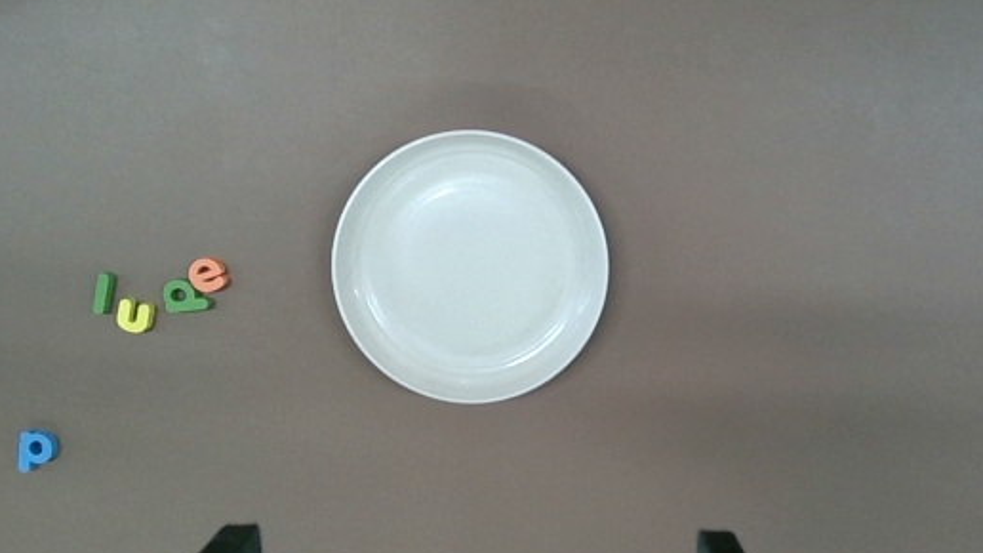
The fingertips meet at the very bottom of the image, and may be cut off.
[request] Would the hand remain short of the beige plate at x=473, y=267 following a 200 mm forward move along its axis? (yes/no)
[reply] yes
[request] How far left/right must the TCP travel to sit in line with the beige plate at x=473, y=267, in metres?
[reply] left: 0.031 m
